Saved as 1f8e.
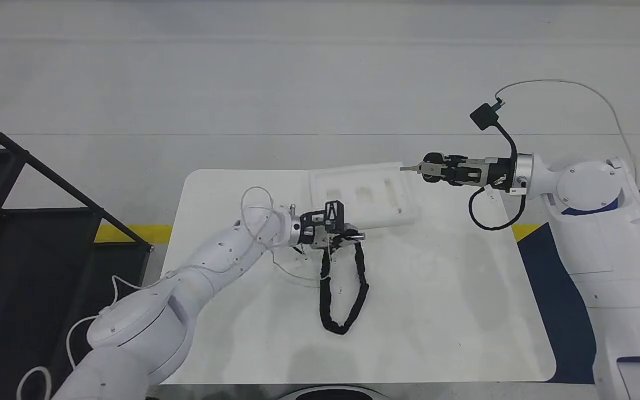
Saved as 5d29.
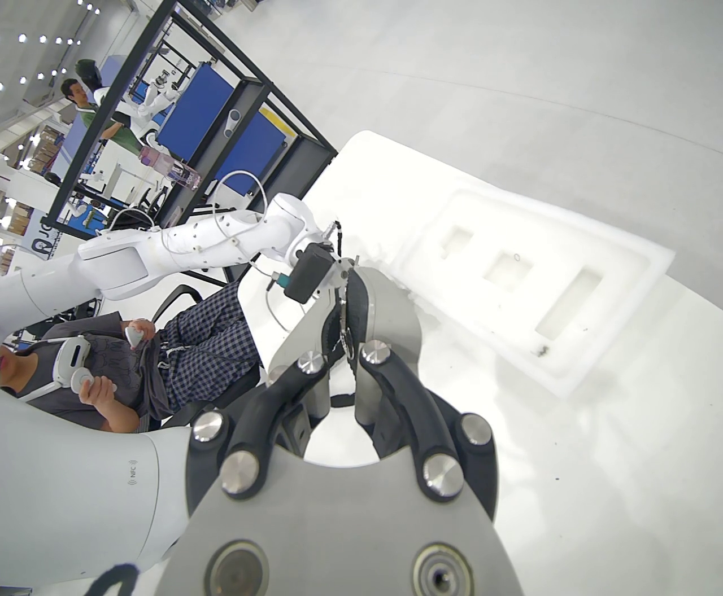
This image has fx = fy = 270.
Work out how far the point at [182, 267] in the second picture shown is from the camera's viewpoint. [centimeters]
47.5 centimeters

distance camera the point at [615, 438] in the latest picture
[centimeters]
27.3 centimeters

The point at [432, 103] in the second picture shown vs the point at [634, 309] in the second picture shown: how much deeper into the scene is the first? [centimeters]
115.7 centimeters

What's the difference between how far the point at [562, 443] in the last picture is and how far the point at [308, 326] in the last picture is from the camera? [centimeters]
19.7 centimeters

